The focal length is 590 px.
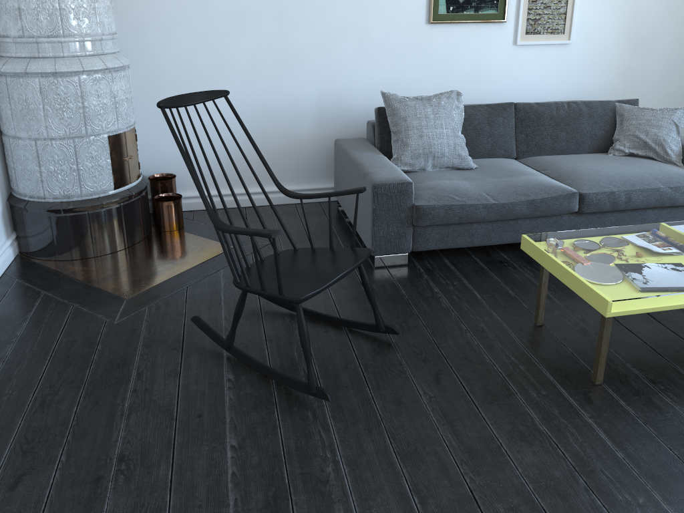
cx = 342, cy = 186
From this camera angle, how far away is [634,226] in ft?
38.1

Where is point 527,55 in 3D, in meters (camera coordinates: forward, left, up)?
(4.19, -1.32, 0.93)

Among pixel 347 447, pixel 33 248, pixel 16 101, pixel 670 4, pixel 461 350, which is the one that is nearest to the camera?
pixel 347 447

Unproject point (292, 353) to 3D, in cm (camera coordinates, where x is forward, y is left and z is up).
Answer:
(239, 20, -68)

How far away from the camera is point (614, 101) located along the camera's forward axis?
4.05 m

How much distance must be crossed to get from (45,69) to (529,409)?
2.69m

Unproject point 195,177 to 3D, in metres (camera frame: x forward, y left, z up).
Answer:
(2.24, 0.56, 0.03)

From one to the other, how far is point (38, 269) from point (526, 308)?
2.51 meters

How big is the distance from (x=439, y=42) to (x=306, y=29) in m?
0.93

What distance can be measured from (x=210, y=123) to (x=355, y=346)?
6.60 ft

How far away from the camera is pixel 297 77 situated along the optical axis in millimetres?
3900

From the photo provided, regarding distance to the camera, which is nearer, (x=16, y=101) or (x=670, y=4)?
(x=16, y=101)

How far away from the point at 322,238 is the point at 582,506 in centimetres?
212

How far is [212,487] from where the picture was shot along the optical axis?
174 cm

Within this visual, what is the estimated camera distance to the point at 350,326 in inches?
101

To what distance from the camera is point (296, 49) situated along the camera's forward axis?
3.84 meters

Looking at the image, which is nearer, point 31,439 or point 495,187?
point 31,439

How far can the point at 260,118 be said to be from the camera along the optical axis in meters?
3.93

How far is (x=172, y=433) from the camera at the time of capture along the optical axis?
6.41 feet

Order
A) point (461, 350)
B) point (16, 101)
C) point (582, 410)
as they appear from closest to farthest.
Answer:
1. point (582, 410)
2. point (461, 350)
3. point (16, 101)

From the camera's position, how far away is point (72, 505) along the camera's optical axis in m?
1.68

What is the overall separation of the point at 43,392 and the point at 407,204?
182 cm

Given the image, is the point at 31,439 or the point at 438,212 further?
the point at 438,212
